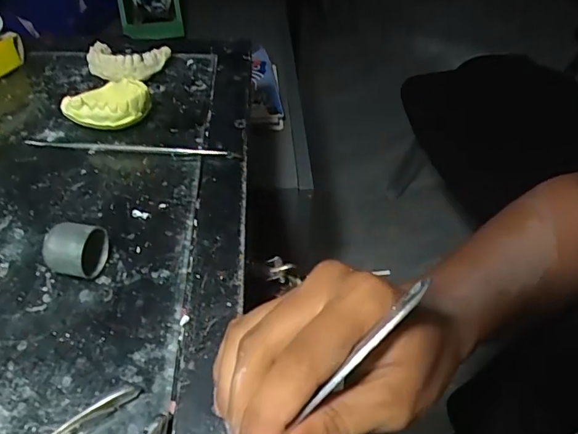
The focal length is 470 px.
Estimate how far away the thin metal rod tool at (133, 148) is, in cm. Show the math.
Edges: (25, 143), (238, 153)
Actual span across the view ≈ 16.7 cm
Span in the image = √((238 − 25)² + (153 − 143)²) = 213 px
Depth = focal length × actual span / span in the image = 470 × 16.7 / 213 = 36.8 cm
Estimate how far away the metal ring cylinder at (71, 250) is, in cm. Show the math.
Edges: (42, 250), (109, 250)
Actual span across the view ≈ 4.1 cm
Span in the image = 109 − 42 = 67 px
Depth = focal length × actual span / span in the image = 470 × 4.1 / 67 = 28.8 cm
